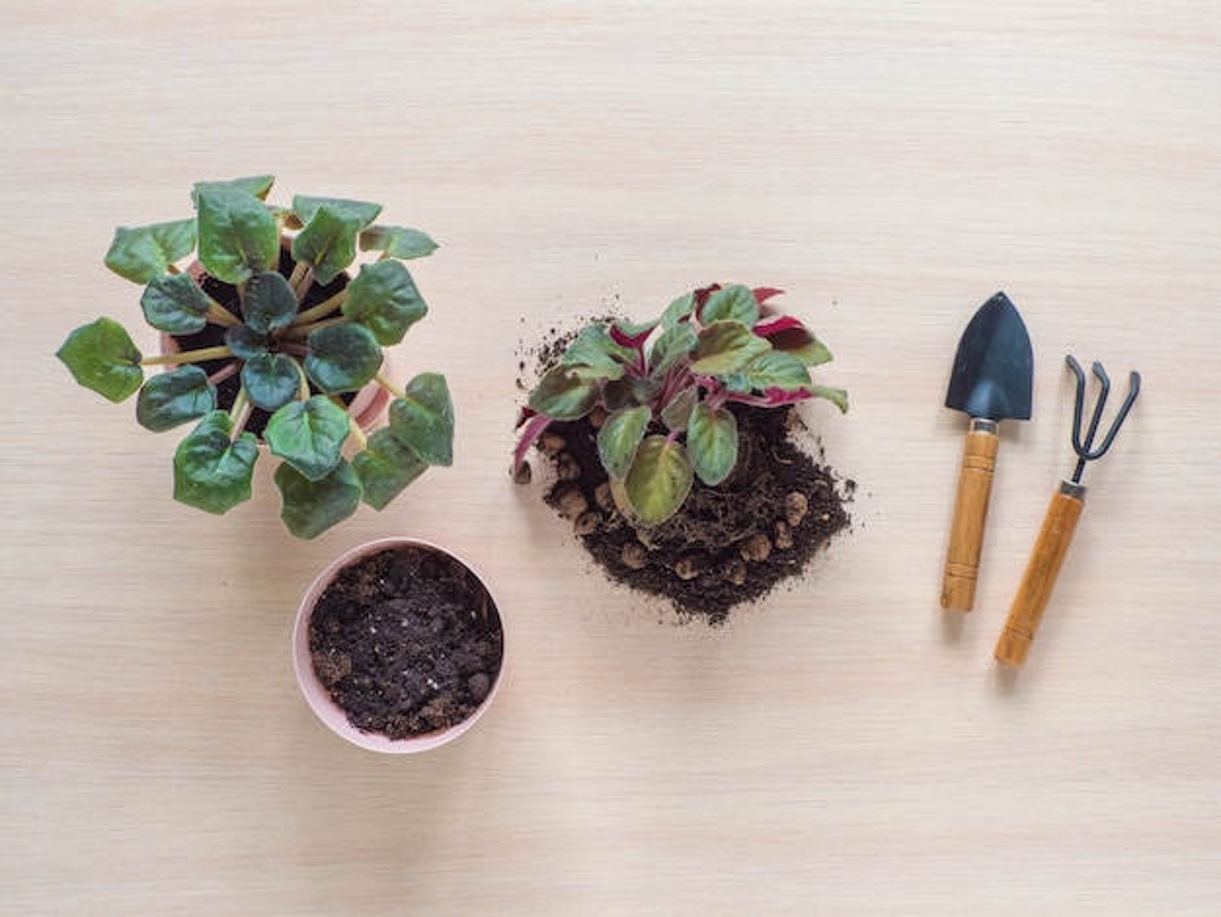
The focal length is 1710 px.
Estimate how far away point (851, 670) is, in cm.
111.2
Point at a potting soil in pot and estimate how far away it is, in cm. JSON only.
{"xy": [406, 642], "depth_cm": 106.8}
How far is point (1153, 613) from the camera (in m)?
1.121
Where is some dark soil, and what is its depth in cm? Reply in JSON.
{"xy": [710, 519], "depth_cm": 108.0}
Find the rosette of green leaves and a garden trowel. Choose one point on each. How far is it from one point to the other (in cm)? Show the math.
Rosette of green leaves: pixel (275, 352), depth ≈ 97.2 cm
Garden trowel: pixel (985, 406), depth ≈ 109.8 cm
Difference across the image ≈ 43.3 cm
Depth difference = 109.8 − 97.2 = 12.6 cm
Distance = √(difference across the image² + depth difference²) = √(43.3² + 12.6²) = 45.1 cm
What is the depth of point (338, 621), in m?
1.072
